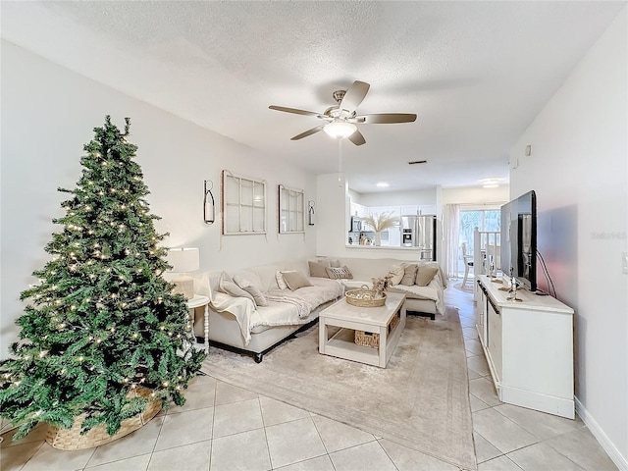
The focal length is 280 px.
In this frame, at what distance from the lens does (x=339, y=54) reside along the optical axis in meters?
1.92

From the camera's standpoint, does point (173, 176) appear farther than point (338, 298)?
No

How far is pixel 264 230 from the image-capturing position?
175 inches

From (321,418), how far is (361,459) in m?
0.43

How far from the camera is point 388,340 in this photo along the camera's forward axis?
9.49ft

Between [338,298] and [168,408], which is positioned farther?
[338,298]

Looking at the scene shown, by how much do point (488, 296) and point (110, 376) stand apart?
3028 millimetres

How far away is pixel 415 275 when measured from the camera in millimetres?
4531

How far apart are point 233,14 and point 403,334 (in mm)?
3547

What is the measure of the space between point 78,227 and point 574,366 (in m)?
3.49

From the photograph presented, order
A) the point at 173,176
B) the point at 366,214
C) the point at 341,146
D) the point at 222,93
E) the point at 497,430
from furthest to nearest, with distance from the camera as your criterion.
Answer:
1. the point at 366,214
2. the point at 341,146
3. the point at 173,176
4. the point at 222,93
5. the point at 497,430

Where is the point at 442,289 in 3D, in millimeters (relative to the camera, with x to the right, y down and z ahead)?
(2105, 895, 4652)

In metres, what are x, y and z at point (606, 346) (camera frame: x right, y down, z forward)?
(1.74, 0.66, 1.68)

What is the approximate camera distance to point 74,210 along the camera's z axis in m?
1.74

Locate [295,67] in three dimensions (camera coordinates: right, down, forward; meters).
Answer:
(-0.13, -1.23, 2.06)

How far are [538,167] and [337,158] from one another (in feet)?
8.82

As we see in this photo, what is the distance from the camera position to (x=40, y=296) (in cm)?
165

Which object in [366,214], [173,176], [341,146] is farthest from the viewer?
[366,214]

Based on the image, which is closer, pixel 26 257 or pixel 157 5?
pixel 157 5

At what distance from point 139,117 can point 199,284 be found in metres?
1.73

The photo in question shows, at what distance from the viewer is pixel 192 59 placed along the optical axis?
1995mm

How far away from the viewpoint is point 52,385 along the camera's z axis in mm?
1604

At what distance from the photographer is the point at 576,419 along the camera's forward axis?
75.5 inches
